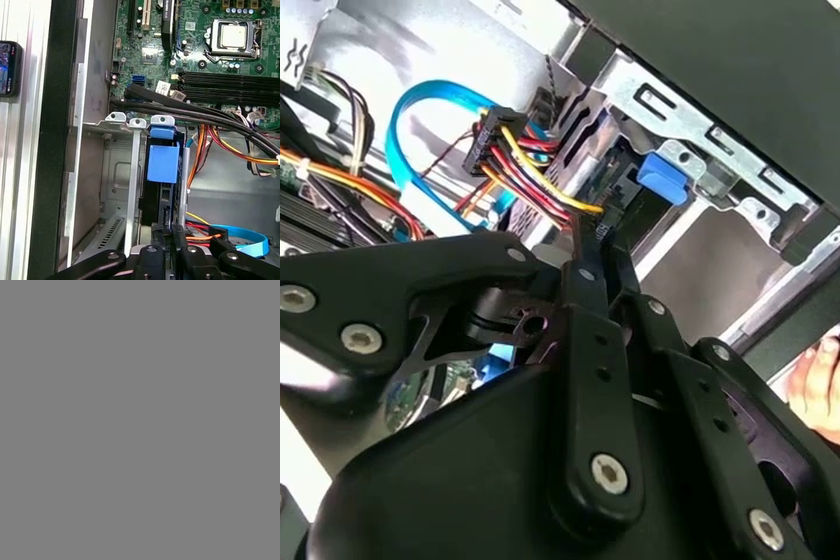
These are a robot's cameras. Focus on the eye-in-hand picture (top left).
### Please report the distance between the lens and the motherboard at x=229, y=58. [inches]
Roughly 11.8 in from the viewpoint.

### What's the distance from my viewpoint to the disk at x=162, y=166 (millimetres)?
Roughly 165 mm from the viewpoint.

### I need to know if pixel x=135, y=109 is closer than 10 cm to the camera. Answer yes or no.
No

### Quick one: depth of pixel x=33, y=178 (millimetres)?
344 mm from the camera.

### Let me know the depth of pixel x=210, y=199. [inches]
Somewhere near 12.3 in.

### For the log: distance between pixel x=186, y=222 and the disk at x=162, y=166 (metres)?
0.065 m

